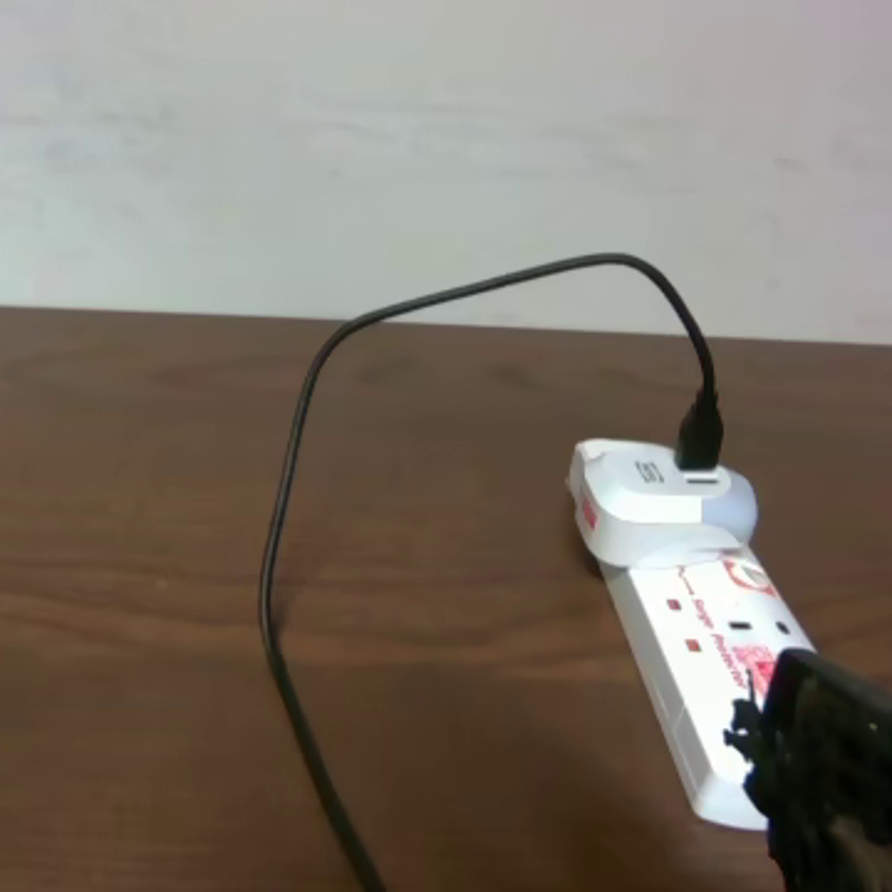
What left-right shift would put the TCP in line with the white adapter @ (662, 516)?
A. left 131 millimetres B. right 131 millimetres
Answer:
B
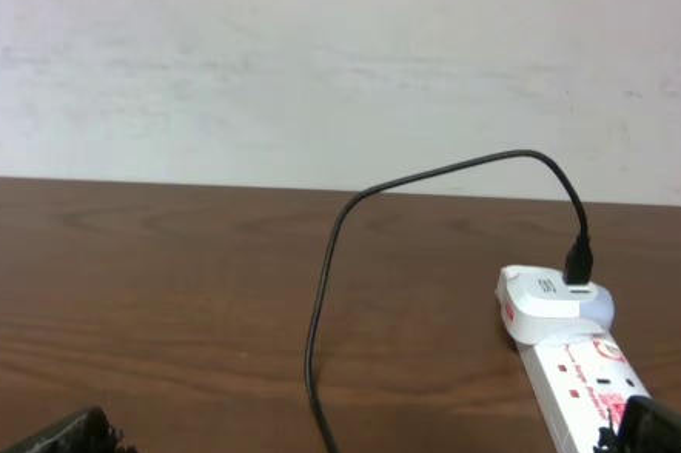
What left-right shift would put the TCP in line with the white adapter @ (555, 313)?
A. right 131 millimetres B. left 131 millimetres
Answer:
A
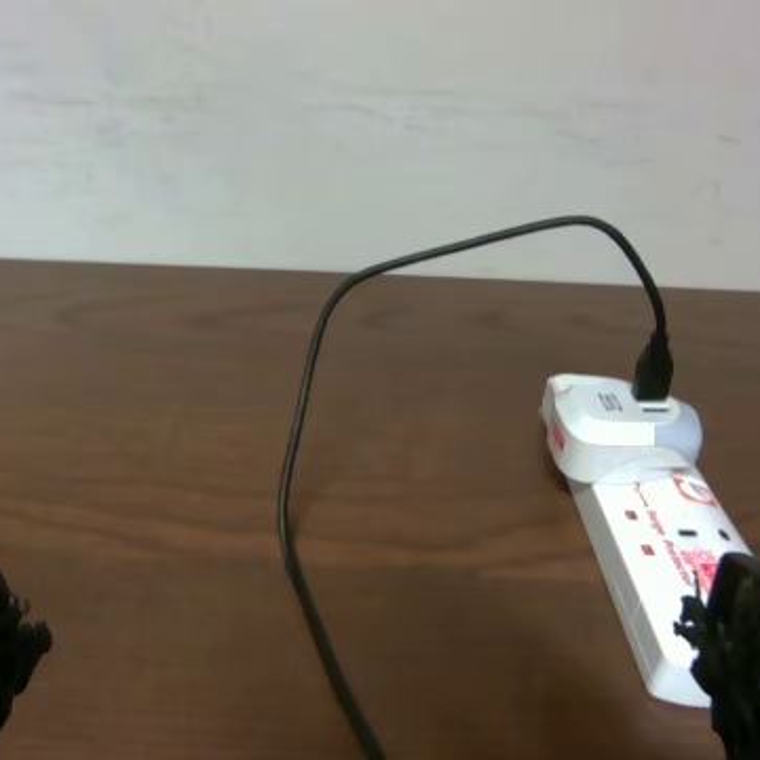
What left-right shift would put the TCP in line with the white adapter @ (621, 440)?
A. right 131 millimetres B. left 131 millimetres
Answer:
A
